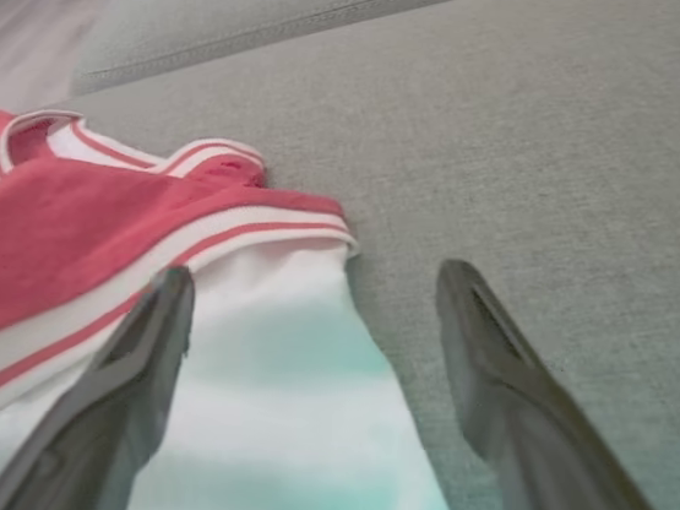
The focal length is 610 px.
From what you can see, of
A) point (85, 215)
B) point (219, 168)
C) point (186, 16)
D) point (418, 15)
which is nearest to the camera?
point (85, 215)

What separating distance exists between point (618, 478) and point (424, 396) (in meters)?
0.082

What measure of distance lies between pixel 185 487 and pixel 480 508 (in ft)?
0.220

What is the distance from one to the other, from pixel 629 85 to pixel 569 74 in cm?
2.4

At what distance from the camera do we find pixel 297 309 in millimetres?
158

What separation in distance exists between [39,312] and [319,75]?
18.5 centimetres

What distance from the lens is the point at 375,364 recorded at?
0.152 meters

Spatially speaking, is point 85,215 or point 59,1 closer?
point 85,215

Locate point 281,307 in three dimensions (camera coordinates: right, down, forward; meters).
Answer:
(-0.016, 0.014, 0.159)

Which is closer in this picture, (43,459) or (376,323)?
(43,459)

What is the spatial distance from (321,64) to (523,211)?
164 mm

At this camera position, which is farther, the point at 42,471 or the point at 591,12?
the point at 591,12

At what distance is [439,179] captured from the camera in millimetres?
209

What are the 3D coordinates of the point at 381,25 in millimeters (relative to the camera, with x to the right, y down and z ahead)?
(24, -134, 348)

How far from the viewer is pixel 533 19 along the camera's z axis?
0.303 meters

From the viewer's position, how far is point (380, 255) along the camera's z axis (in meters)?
0.187

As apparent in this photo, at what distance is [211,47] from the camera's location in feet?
1.710

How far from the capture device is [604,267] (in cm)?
16.8

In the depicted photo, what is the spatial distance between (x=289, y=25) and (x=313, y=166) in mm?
329

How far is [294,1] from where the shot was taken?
518 millimetres

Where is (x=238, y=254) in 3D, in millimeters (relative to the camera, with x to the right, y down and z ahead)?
(-29, 0, 171)

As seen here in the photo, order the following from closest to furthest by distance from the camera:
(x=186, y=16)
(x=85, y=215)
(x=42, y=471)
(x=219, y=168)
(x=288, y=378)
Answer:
(x=42, y=471), (x=288, y=378), (x=85, y=215), (x=219, y=168), (x=186, y=16)

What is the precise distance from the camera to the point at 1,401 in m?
0.150
